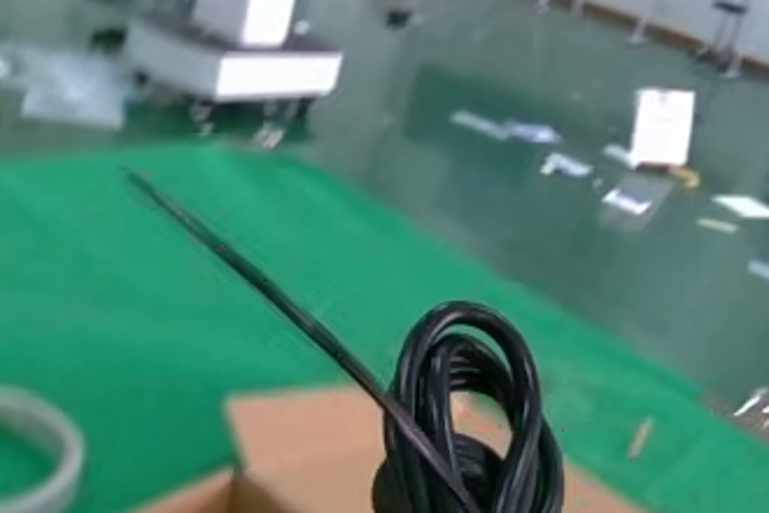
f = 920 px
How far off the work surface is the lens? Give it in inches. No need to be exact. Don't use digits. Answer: twelve inches
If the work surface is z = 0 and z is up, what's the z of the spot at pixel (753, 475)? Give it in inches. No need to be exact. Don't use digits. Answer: zero inches
